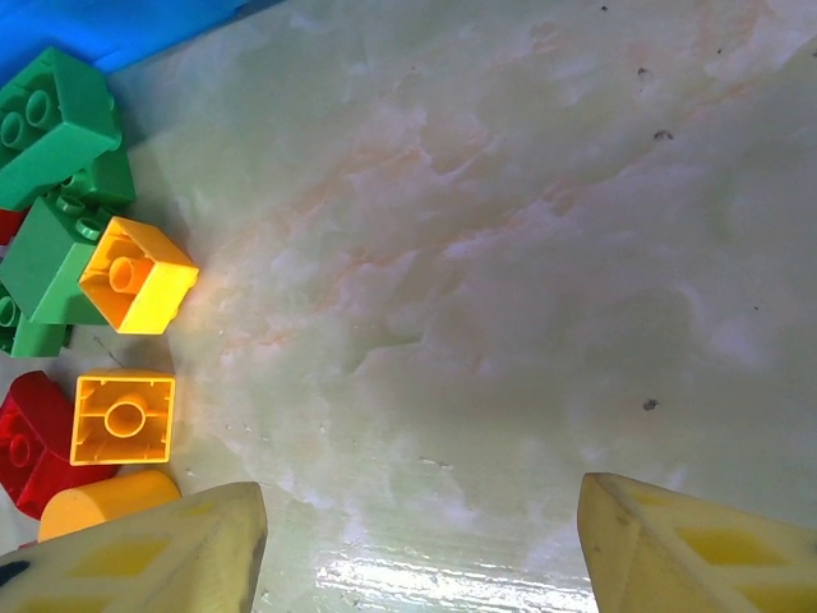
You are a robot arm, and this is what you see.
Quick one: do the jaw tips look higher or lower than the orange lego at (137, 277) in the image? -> lower
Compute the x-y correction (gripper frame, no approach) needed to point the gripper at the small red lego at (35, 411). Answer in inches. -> left 6.2, down 2.0
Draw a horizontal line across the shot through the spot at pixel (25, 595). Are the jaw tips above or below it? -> above
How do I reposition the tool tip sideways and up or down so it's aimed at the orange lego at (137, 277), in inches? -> left 4.1, up 0.2
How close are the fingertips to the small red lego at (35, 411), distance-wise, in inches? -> 7.5
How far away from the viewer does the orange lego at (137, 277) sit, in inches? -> 7.2
